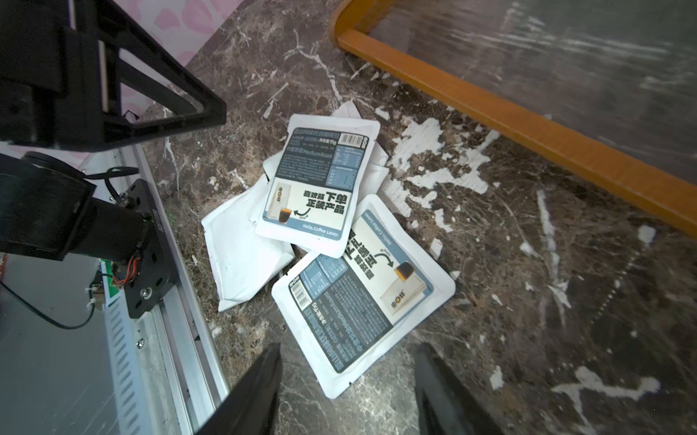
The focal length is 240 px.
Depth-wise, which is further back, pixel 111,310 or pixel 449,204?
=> Pixel 111,310
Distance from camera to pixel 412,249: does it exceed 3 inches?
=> Yep
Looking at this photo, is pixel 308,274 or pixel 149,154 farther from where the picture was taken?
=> Pixel 149,154
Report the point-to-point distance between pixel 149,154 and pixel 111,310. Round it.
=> 9 inches
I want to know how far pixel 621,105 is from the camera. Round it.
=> 7 inches
